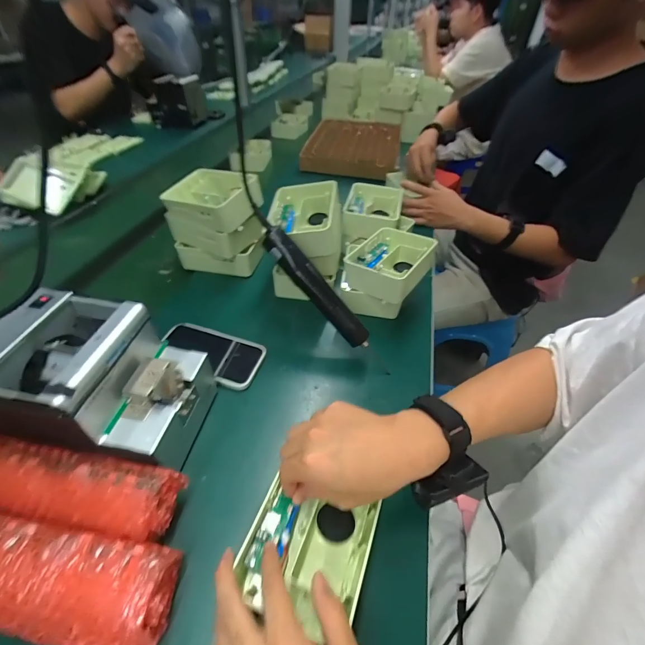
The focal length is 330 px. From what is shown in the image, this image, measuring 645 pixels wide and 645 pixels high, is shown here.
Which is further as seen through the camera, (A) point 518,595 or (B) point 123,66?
(B) point 123,66

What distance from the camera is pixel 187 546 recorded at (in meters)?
0.322

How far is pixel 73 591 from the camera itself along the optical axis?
10.00 inches

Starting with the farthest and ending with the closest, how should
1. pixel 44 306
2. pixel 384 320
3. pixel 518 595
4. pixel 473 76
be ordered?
pixel 473 76 → pixel 384 320 → pixel 44 306 → pixel 518 595

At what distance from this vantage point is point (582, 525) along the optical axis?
0.652 ft

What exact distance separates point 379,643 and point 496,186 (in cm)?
103.8

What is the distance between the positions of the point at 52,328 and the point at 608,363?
518 millimetres

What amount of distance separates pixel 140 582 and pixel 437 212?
31.06 inches

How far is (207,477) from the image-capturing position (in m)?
0.372

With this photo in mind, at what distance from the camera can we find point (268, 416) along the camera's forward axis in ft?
1.433

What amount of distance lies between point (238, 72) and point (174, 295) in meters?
1.148

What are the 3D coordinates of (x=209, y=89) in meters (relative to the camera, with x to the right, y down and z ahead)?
(-0.534, -1.107, 1.578)

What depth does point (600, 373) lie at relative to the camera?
27.7cm

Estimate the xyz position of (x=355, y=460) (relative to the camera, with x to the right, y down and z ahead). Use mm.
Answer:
(27, 116, 279)

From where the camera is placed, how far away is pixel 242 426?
0.427m

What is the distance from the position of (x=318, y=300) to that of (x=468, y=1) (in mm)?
2349

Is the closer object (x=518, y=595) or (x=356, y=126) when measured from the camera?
(x=518, y=595)

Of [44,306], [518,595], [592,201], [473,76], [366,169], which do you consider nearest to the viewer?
[518,595]

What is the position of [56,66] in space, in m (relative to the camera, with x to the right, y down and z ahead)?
(-0.973, -0.934, 1.214)

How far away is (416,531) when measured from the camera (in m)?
0.361

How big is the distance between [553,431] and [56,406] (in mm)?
462

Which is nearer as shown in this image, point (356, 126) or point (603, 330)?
point (603, 330)

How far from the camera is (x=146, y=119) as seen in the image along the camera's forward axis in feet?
4.255
